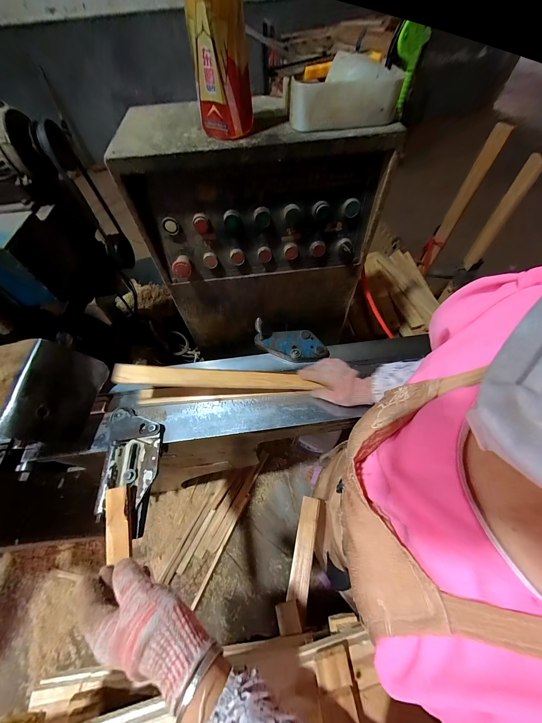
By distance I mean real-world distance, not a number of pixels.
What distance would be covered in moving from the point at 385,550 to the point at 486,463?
0.390 ft

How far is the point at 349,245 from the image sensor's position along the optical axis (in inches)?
19.87

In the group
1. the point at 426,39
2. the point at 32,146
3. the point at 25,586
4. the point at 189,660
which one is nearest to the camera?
the point at 189,660

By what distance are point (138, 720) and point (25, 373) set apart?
1.739 feet

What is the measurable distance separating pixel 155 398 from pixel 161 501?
2.746ft

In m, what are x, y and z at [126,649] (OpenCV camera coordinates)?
(-0.136, 0.271, 0.237)

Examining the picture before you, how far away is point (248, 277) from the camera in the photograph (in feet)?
1.820

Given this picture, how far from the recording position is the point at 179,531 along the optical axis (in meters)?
1.137

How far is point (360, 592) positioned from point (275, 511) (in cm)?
103.7

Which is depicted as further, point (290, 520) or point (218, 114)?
point (290, 520)

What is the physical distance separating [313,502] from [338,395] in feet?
0.876

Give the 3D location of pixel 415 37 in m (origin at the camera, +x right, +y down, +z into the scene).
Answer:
(0.183, -0.411, 0.319)

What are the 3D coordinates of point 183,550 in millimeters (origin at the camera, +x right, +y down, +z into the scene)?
(-386, 831, 1105)

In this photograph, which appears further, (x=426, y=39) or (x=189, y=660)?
(x=426, y=39)

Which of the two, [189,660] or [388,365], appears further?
[388,365]

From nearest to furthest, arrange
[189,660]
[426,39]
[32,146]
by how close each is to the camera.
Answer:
[189,660] < [426,39] < [32,146]

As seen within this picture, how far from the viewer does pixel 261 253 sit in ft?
1.651

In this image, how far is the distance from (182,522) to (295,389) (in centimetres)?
98.7

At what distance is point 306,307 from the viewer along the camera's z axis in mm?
639

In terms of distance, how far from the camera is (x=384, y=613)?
0.212 meters

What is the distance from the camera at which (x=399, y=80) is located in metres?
0.330

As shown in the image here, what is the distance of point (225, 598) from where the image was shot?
1.015m

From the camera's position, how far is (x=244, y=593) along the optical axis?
1022mm
